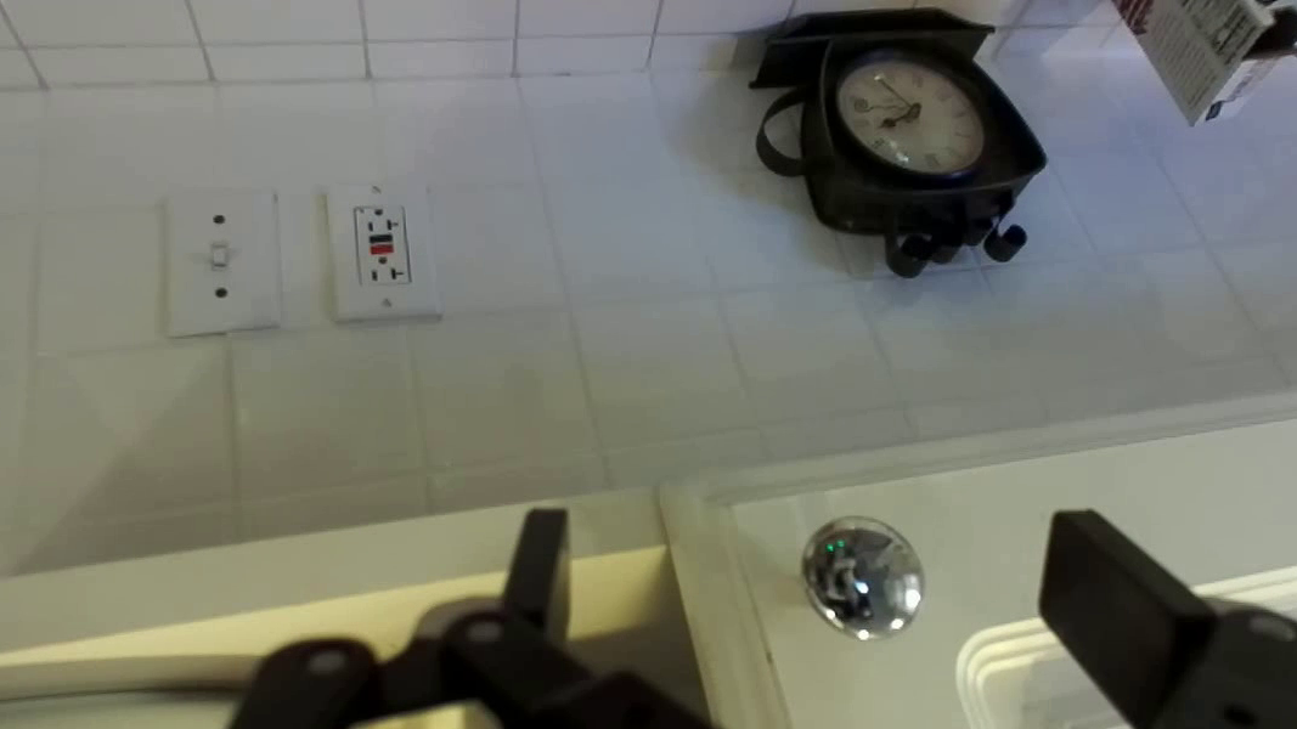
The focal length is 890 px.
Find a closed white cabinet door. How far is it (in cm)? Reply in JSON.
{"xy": [957, 523], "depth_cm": 24.1}
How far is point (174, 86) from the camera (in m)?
0.648
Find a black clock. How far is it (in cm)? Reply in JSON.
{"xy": [909, 122], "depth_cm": 69.9}
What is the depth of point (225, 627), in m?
0.230
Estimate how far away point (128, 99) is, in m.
0.636
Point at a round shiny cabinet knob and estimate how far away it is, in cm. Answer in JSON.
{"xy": [864, 578], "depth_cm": 21.3}
